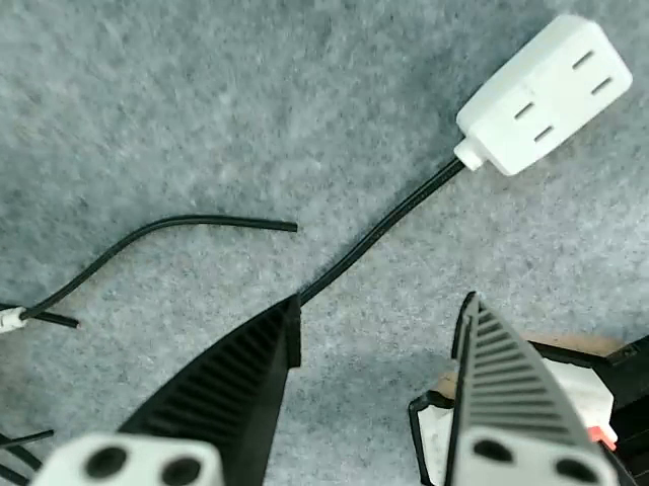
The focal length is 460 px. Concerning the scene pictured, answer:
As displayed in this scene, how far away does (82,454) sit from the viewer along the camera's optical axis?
72 mm

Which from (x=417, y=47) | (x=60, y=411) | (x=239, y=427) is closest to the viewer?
(x=239, y=427)

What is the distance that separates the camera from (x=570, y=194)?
190 mm

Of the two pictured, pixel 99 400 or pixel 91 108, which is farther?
pixel 99 400

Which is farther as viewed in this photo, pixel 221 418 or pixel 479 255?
pixel 479 255

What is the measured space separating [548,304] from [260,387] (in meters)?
0.170

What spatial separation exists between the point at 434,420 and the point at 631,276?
12.0 centimetres

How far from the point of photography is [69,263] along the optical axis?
191 mm

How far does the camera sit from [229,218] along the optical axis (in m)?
0.181

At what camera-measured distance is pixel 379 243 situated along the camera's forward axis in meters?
0.196

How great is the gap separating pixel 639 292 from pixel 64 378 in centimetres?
28.1

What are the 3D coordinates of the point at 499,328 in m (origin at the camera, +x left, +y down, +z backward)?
(-0.041, 0.020, -0.109)

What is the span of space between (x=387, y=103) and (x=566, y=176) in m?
0.081

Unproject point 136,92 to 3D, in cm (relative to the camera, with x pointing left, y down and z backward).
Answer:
(6.4, -5.2, -15.8)

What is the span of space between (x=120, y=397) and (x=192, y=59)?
17.2cm

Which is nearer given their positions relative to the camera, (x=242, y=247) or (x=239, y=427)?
(x=239, y=427)

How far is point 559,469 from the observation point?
71mm

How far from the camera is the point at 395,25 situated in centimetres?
15.2

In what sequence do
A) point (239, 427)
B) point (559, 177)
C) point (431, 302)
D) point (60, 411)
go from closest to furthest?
point (239, 427) < point (559, 177) < point (431, 302) < point (60, 411)

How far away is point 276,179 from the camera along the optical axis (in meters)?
0.177

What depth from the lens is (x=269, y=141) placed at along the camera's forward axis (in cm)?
16.9

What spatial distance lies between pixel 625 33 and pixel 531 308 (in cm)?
12.0

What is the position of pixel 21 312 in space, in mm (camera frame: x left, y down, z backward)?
(126, 29, -192)
